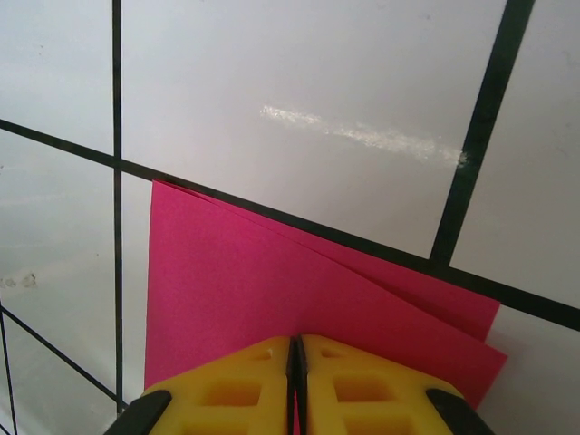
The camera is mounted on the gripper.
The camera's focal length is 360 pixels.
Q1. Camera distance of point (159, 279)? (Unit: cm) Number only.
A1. 11.6

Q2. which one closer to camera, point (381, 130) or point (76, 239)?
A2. point (381, 130)

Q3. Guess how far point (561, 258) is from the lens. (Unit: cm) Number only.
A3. 6.1

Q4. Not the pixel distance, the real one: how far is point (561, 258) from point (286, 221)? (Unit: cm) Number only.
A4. 5.4

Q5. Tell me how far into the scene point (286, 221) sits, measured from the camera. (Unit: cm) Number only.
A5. 8.7

